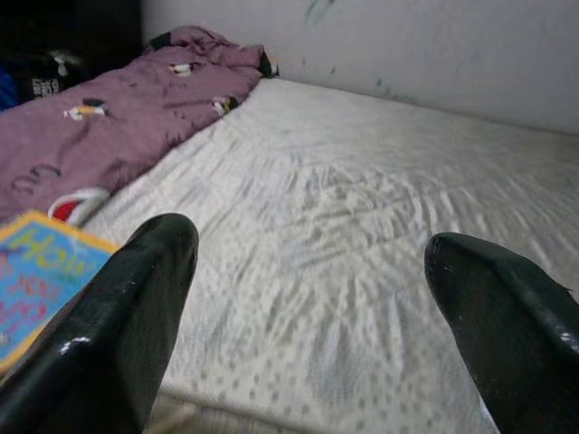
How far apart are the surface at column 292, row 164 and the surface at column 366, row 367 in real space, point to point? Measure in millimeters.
About 495 millimeters apart.

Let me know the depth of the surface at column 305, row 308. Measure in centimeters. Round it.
I'd estimate 45 centimeters.

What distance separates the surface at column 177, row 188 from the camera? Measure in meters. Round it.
Roughly 0.65 meters from the viewpoint.

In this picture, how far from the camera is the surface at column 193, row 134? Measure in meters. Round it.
About 0.85 meters.

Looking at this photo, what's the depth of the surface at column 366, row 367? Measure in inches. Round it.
Close to 15 inches.

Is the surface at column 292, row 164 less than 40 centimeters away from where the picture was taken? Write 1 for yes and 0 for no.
0

